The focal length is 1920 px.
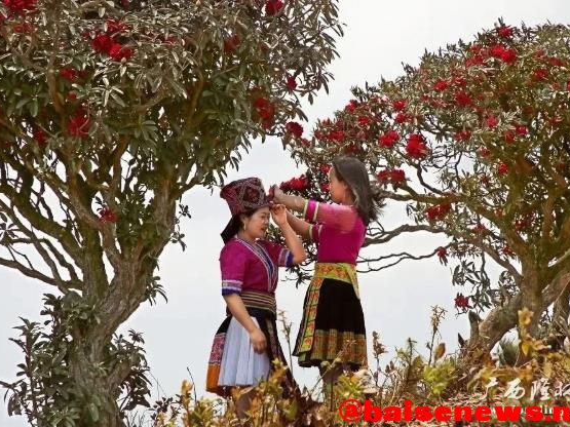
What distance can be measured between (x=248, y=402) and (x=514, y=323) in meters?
14.5

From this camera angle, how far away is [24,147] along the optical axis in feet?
63.0

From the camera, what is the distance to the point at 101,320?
60.3ft

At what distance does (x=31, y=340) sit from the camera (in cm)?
1848

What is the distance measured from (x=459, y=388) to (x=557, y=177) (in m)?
8.44

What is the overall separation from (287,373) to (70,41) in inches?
175

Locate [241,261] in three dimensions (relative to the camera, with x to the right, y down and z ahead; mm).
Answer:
(-311, 345, 13888)

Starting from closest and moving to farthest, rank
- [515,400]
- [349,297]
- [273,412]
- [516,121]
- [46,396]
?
[515,400]
[273,412]
[349,297]
[46,396]
[516,121]

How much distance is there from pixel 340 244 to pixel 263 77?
13.6ft

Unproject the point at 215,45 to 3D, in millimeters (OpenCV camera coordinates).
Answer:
(-648, -1557, 17849)

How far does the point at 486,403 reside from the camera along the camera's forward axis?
10227mm

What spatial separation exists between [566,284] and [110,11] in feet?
35.2

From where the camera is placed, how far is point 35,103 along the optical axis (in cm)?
1667

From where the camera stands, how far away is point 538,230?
2925cm

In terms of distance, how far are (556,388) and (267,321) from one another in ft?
14.4

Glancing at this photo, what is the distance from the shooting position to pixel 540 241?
2771cm

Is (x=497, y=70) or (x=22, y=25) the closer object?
(x=22, y=25)

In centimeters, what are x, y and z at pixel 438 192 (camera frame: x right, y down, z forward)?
(226, -31, 2839)

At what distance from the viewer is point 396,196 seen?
96.2 feet

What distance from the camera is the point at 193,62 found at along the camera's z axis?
51.4 feet

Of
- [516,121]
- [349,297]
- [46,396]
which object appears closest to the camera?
[349,297]

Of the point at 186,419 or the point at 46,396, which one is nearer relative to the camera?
the point at 186,419

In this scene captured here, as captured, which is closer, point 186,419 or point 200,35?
point 186,419
